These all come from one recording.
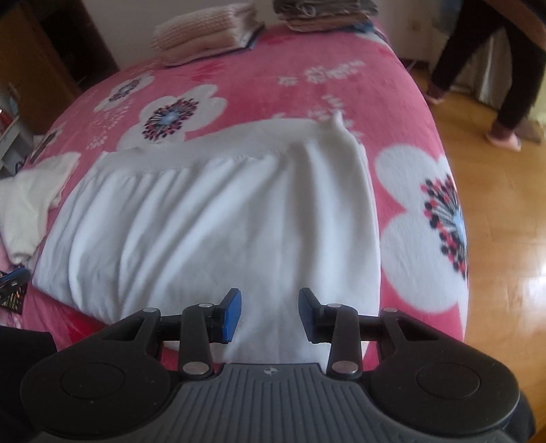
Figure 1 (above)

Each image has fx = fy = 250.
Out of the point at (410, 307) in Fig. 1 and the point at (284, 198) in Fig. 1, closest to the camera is the point at (410, 307) in Fig. 1.
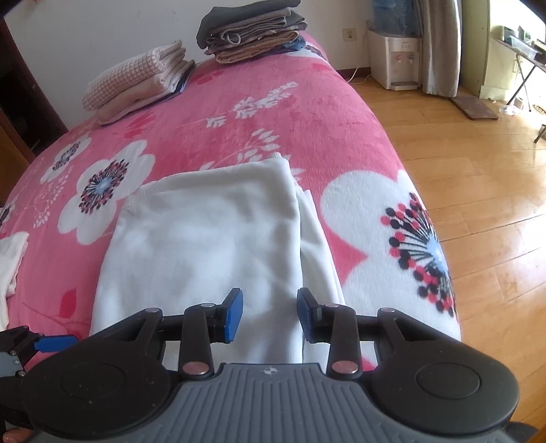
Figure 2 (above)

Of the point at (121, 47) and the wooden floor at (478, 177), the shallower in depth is the wooden floor at (478, 177).
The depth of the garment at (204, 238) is 21.4cm.
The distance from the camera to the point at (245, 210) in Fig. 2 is 22.0cm.
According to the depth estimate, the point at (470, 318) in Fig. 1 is 53.6cm from the camera.
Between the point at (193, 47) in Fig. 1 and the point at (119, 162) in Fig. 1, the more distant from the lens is the point at (193, 47) in Fig. 1.
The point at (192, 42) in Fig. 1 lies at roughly 55.3cm from the camera.
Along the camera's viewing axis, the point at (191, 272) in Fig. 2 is 19.5cm out.
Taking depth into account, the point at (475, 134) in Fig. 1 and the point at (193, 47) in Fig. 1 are 122.2cm apart.
